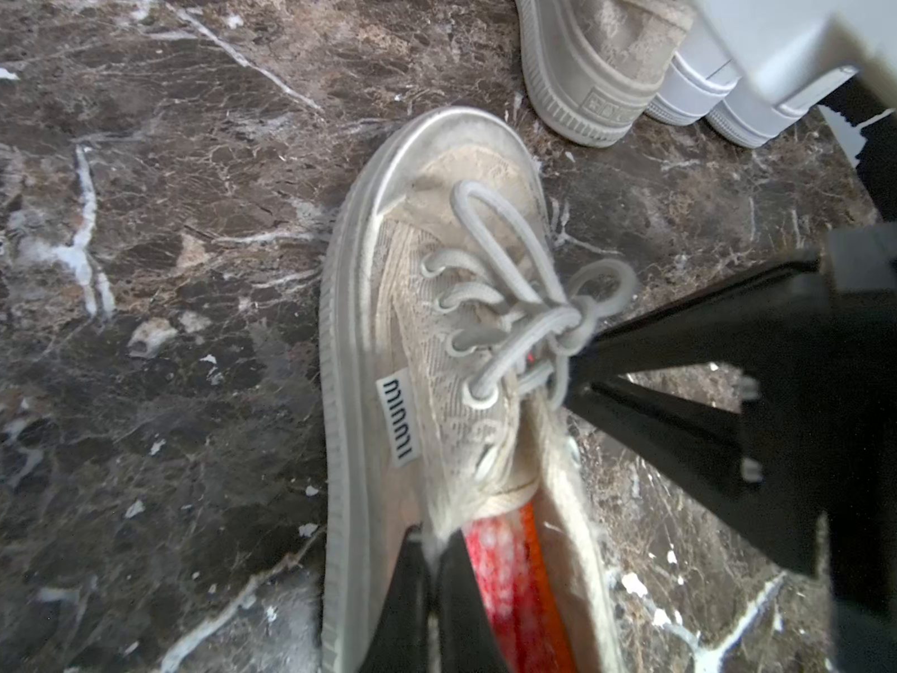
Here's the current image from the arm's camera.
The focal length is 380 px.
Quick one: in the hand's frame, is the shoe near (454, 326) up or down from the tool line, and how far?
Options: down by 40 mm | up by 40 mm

up by 40 mm

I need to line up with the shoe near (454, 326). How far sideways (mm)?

right by 8 mm

